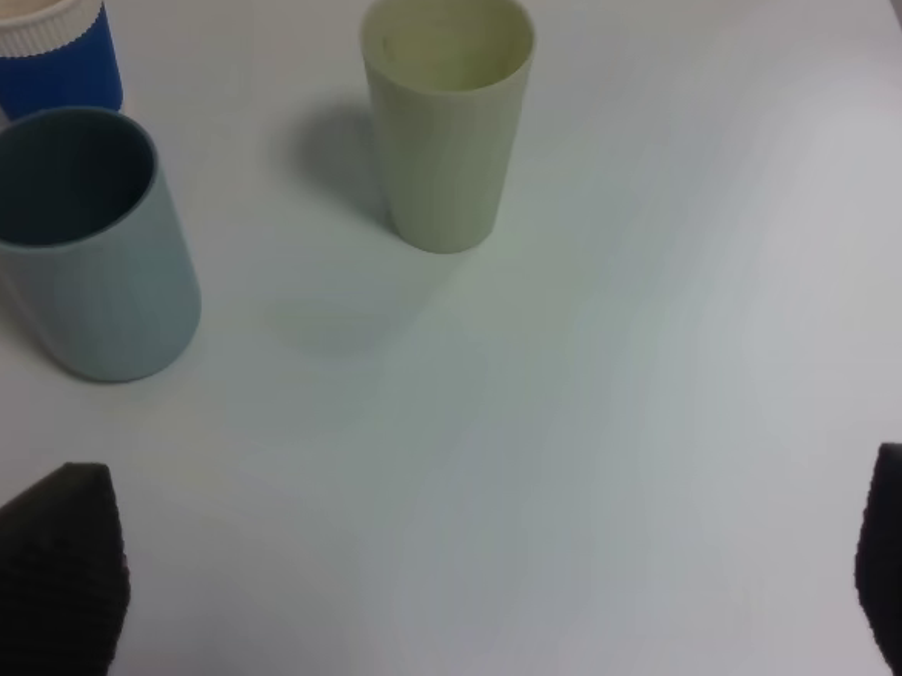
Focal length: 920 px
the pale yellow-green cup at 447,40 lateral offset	Left by 1.3 centimeters
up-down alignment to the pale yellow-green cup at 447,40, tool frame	Up by 2.7 centimeters
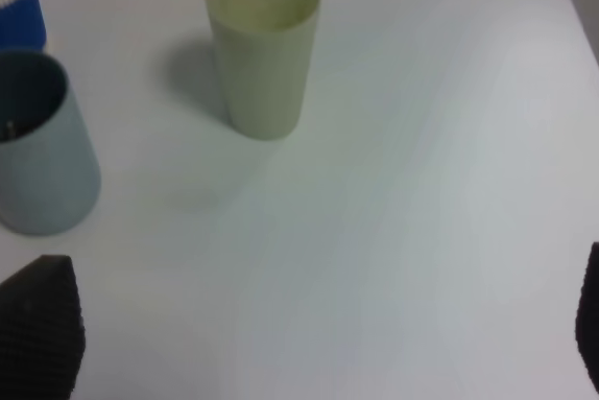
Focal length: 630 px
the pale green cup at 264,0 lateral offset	Left by 3.6 centimeters
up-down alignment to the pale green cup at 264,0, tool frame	Up by 0.7 centimeters
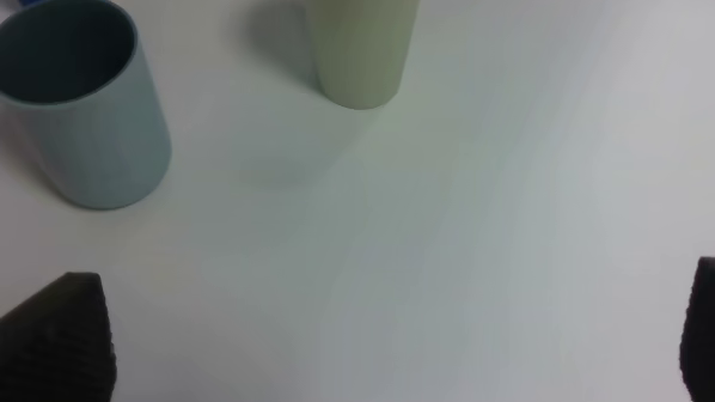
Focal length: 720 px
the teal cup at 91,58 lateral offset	Left by 15.6 centimeters
